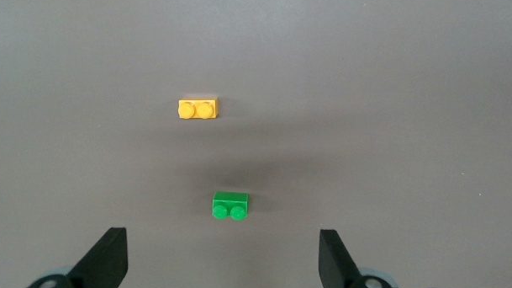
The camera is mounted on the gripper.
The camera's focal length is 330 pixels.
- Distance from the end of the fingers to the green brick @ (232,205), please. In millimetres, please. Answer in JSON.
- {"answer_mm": 432}
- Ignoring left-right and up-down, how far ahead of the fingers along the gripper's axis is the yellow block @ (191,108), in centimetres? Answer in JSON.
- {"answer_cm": 38.9}
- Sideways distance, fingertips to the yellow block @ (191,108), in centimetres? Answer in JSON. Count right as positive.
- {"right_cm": -8.2}
